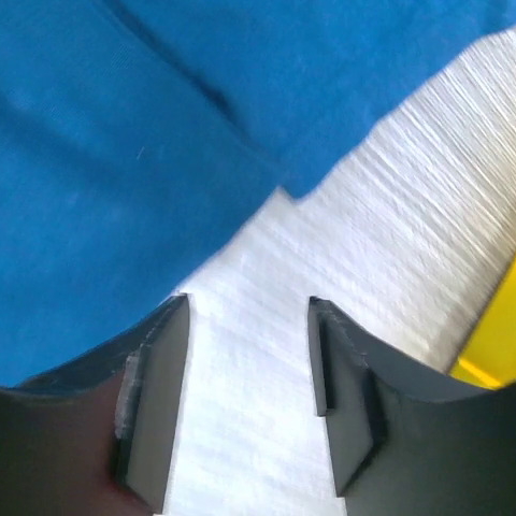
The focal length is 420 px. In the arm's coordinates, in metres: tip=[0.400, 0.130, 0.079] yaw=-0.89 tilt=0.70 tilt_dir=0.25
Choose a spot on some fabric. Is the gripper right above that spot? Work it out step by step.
Fabric: at (100, 140)
Where the gripper would land: (211, 265)
Offset right in the picture ≈ -0.046 m
Offset up in the picture ≈ 0.058 m
Picture right, in the arm's axes = (cos(yaw), sin(yaw)) = (cos(-0.89), sin(-0.89)) = (0.629, -0.777)
Picture up, in the arm's axes = (-sin(yaw), cos(yaw)) = (0.777, 0.629)
Move = offset right × picture right + offset up × picture up = -0.046 × (0.629, -0.777) + 0.058 × (0.777, 0.629) = (0.016, 0.072) m
New position = tip + move = (0.400, 0.130) + (0.016, 0.072) = (0.416, 0.202) m
Length of the move = √(0.016² + 0.072²) = 0.074 m
Lined up (within 0.02 m)? 0.074 ≥ 0.02, so no
